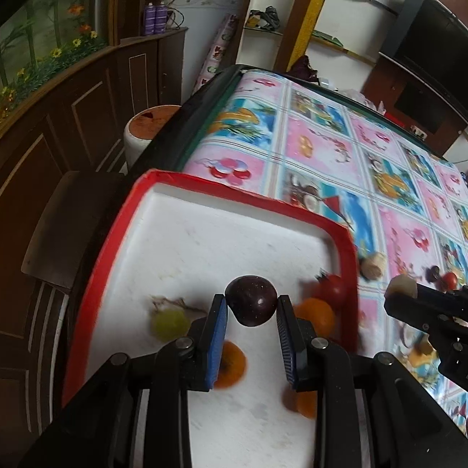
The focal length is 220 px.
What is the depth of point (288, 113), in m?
0.325
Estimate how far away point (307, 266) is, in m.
0.201
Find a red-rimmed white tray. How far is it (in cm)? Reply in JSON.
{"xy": [183, 234], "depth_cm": 18.2}
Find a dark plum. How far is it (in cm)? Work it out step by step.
Location: (251, 296)
Edge pixels: (239, 277), (266, 321)
Size in pixels = sqrt((266 - 239)^2 + (321 - 277)^2) = 52 px
Actual size: about 2.8 cm
Depth = focal length * actual size / size in pixels = 220 * 2.8 / 52 = 11.8 cm
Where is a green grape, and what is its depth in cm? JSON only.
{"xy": [171, 324], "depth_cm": 12.9}
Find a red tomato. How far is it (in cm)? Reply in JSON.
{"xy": [331, 288], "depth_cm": 16.7}
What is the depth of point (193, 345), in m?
0.080
